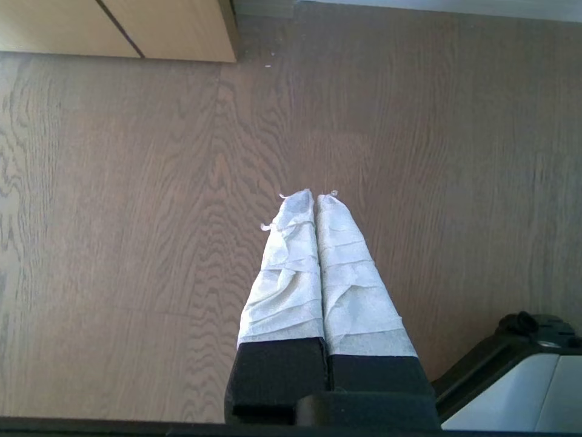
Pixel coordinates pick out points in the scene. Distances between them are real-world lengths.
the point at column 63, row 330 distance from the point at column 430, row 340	621 mm
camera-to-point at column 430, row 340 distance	663 mm
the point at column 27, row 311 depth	661 mm
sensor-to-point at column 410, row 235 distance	678 mm
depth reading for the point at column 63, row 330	658 mm
